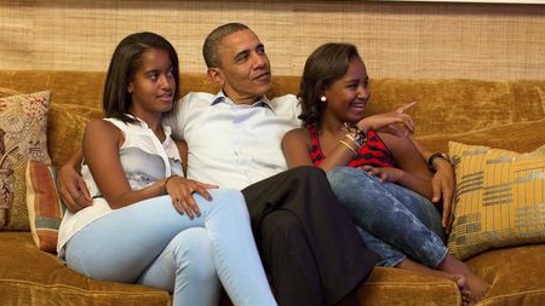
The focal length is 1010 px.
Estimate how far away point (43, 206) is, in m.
2.809
